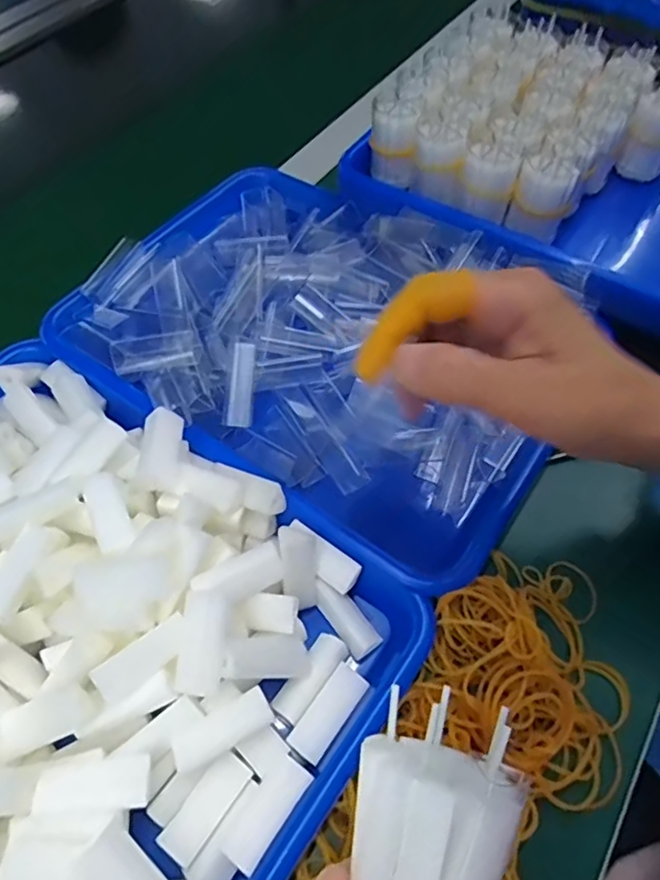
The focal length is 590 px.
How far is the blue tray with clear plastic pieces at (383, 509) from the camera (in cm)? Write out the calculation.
Endpoints: (68, 294), (488, 560)
Physical span ~ 35.6 cm
Span in the image = sqrt((488 - 68)**2 + (560 - 294)**2) = 497 px
Depth = focal length * physical span / span in the image = 590 * 35.6 / 497 = 42.3 cm
